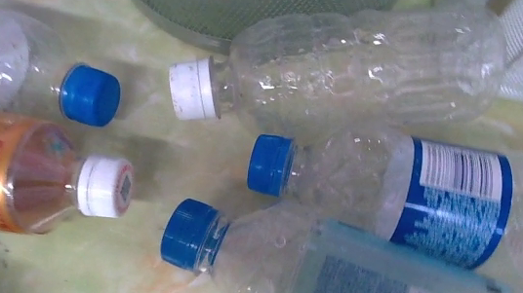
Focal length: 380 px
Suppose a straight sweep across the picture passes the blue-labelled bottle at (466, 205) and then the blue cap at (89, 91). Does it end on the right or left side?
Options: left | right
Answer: left
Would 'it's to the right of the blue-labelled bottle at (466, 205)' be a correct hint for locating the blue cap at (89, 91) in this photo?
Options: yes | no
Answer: no
